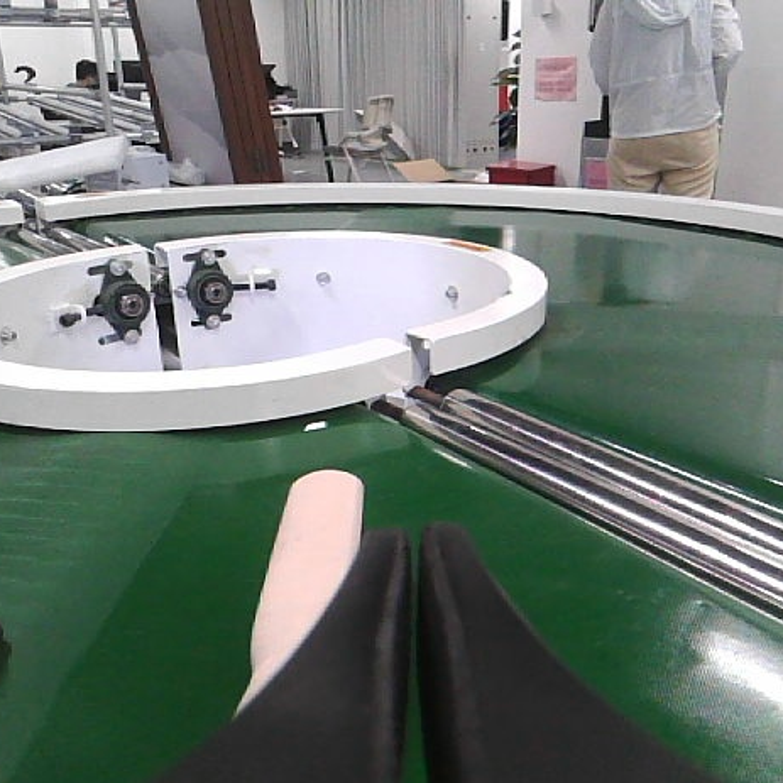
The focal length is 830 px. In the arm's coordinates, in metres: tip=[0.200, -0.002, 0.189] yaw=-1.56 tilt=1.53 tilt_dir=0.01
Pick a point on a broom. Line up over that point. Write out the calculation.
Broom: at (305, 575)
Spot straight below the gripper: below the picture
Offset right in the picture ≈ -0.039 m
Offset up in the picture ≈ 0.183 m
Picture right, in the arm's axes = (cos(yaw), sin(yaw)) = (cos(-1.56), sin(-1.56)) = (0.011, -1.000)
Picture up, in the arm's axes = (-sin(yaw), cos(yaw)) = (1.000, 0.011)
Move = offset right × picture right + offset up × picture up = -0.039 × (0.011, -1.000) + 0.183 × (1.000, 0.011) = (0.183, 0.041) m
New position = tip + move = (0.200, -0.002) + (0.183, 0.041) = (0.383, 0.039) m
Length of the move = √(0.183² + 0.041²) = 0.188 m
Lined up already (within 0.02 m)? 0.188 ≥ 0.02, so no
